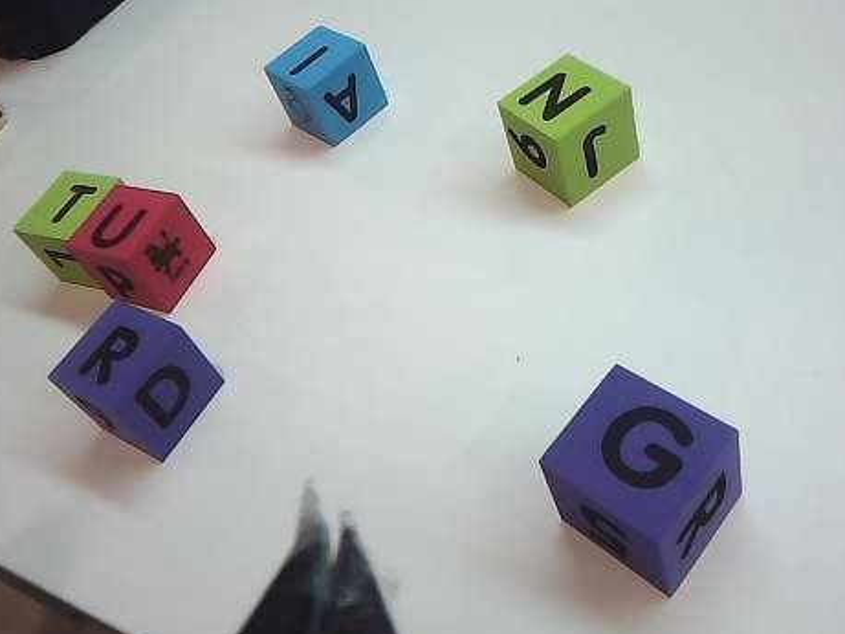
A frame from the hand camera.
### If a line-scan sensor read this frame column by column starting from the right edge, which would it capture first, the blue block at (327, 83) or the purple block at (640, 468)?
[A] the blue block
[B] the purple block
[B]

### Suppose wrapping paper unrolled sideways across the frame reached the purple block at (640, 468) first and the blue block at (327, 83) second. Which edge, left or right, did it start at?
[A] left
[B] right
[B]

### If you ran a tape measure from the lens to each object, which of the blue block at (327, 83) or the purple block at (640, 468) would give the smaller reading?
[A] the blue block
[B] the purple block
[B]

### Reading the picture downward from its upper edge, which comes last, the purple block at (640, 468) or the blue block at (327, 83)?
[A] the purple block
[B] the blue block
[A]

